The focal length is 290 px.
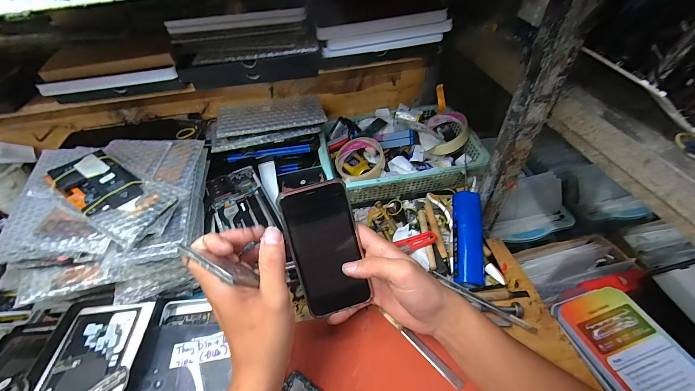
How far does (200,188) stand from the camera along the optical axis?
41.1 centimetres

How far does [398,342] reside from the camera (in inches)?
14.00

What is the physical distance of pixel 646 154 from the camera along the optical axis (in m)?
0.233

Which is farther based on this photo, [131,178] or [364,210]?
[364,210]

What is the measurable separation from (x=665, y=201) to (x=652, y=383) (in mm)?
233

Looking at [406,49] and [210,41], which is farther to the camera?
[406,49]

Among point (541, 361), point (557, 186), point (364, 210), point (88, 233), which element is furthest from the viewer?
point (557, 186)

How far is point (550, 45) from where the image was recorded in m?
0.265

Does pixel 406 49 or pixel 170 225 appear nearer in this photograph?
pixel 170 225

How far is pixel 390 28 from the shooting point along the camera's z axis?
0.410 m

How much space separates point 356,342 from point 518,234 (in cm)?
39.5

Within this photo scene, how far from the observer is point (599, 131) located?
0.872ft

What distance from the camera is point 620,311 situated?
369 mm

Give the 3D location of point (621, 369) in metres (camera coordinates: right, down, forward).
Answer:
(0.305, 0.195, 0.326)

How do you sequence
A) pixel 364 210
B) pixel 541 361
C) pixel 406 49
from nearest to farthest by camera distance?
pixel 541 361 < pixel 406 49 < pixel 364 210

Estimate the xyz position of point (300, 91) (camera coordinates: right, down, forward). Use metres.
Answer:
(-0.084, -0.185, 0.521)

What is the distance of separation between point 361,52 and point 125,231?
372mm

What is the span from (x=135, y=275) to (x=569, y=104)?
0.503 m

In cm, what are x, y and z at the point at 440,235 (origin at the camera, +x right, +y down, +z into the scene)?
(14.1, 6.1, 44.5)

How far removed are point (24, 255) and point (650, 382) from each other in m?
0.681

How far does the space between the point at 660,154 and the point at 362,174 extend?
1.141ft

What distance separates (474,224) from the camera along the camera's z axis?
0.401 meters

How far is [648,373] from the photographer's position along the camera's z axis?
0.323 metres
